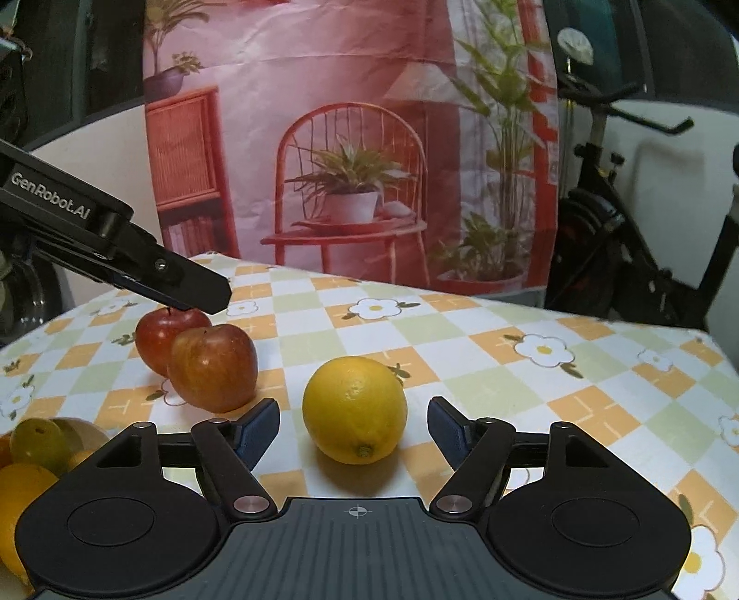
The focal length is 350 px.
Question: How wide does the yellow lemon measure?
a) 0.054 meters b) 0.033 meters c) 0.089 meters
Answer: a)

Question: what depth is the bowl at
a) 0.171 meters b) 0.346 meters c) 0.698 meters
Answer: a)

